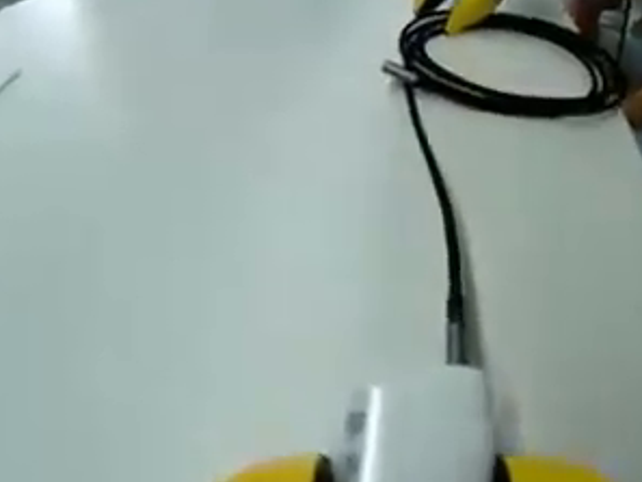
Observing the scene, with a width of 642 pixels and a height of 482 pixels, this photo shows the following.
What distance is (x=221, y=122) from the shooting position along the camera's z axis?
0.258 meters

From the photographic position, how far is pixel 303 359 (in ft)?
0.497

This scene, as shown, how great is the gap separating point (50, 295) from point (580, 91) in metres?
0.317

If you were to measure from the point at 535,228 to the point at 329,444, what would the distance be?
0.119 meters

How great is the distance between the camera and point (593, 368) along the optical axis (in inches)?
5.10

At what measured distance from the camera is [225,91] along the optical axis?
283mm

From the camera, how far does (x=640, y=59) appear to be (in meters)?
0.682

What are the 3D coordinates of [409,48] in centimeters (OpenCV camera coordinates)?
(5.5, -12.7, 27.7)

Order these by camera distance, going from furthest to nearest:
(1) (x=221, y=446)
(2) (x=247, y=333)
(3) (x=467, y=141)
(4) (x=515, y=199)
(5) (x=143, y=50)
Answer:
(5) (x=143, y=50) → (3) (x=467, y=141) → (4) (x=515, y=199) → (2) (x=247, y=333) → (1) (x=221, y=446)

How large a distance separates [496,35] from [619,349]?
0.260 m

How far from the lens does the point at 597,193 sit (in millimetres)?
183

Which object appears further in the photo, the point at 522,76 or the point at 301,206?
the point at 522,76

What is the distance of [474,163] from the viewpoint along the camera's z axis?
0.675 feet

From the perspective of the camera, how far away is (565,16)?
33.0 cm

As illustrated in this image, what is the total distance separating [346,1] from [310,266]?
30.6 centimetres

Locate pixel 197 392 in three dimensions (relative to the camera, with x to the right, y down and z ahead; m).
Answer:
(-0.044, 0.051, 0.148)

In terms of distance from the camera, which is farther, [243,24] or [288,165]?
[243,24]

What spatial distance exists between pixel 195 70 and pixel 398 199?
0.207 metres

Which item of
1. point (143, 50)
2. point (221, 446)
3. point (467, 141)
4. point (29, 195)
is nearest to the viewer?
point (221, 446)

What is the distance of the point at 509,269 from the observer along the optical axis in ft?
0.534

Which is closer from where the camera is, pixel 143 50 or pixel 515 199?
pixel 515 199

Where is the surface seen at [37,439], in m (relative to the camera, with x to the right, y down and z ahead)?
(-0.115, 0.075, 0.141)

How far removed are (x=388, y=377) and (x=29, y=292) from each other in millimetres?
175
